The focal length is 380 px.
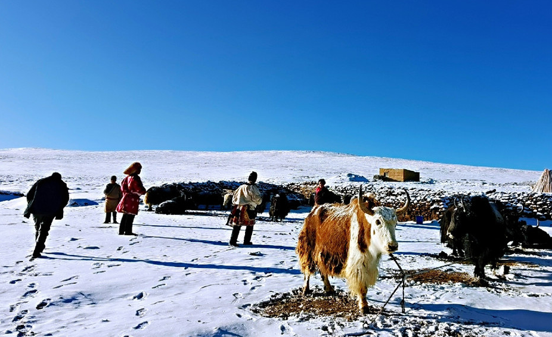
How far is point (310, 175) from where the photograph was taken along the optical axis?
147 ft

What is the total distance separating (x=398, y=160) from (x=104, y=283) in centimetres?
7113

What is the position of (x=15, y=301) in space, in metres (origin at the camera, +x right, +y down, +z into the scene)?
(-3.71, 1.90, 5.29)

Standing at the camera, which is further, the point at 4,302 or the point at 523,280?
the point at 523,280

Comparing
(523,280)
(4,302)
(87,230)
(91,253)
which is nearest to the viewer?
(4,302)

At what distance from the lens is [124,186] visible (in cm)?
1227

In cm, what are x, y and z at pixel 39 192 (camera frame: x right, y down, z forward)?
(-563, 58, 883)

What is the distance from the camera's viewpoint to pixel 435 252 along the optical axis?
35.9ft

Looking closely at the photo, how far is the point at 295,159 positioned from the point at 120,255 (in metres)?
60.3

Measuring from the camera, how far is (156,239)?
11576 mm

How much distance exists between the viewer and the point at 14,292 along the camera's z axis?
5.70 meters

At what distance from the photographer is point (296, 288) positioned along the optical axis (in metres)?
6.50

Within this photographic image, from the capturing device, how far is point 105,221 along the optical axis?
1516 centimetres

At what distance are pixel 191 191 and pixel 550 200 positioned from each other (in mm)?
20776

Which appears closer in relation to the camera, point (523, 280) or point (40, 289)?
point (40, 289)

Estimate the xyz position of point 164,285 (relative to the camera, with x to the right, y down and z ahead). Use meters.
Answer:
(-1.93, 2.03, 6.53)

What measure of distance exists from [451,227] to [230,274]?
14.4ft

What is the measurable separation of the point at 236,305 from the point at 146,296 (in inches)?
59.1

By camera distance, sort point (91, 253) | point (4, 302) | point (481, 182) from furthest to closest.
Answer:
point (481, 182), point (91, 253), point (4, 302)

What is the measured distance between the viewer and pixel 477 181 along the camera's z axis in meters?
41.5

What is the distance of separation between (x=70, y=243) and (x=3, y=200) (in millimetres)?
18184

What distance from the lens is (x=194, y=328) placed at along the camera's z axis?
4.48 meters

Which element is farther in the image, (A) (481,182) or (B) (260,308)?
(A) (481,182)
